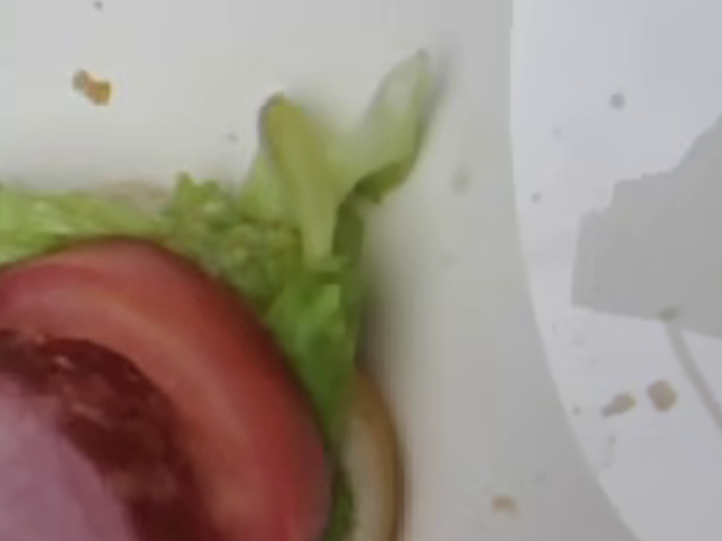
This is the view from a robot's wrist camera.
Input: From this vantage point, how far off is the spot at pixel (533, 82)?
[1] 19.6 cm
[2] 9.1 cm
[3] 42.1 cm
Output: 1
Input: What is the distance between the camera and the spot at pixel (631, 115)?
[1] 51.1 cm
[2] 83.5 cm
[3] 19.2 cm
[4] 31.3 cm
Output: 3
Input: What's the depth of the spot at pixel (662, 439) in this frame?
[1] 20.0 cm
[2] 38.6 cm
Output: 1
Input: From this vantage point, how far off is the spot at pixel (561, 82)?
[1] 19.5 cm
[2] 10.7 cm
Output: 1
Input: Range to the spot at pixel (229, 165)?
[1] 31.6 cm
[2] 21.9 cm
[3] 15.1 cm
[4] 45.8 cm
Output: 2
Input: Estimate the distance that separates the spot at pixel (472, 481) and the spot at pixel (662, 439).
[1] 5.7 cm
[2] 3.1 cm
Output: 2
Input: camera to the spot at pixel (6, 138) distance pls
[1] 23.6 cm
[2] 44.7 cm
[3] 12.5 cm
[4] 6.6 cm
Output: 1
Input: Checking: how far is the spot at pixel (561, 82) from the spot at pixel (631, 115)?
[1] 2.3 cm
[2] 1.1 cm
Output: 2
